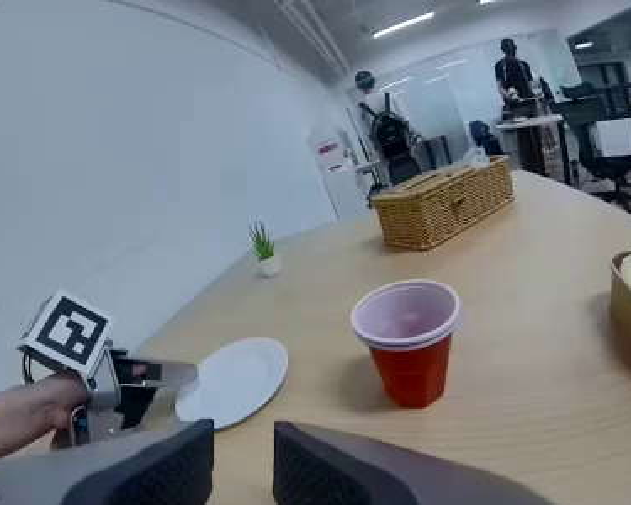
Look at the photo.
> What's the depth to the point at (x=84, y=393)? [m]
~0.141 m.
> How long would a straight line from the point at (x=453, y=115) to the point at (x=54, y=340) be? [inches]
~232.3 in.
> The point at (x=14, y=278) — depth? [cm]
~29.8 cm.
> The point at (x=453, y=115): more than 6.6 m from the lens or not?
No.
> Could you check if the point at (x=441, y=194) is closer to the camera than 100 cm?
Yes.
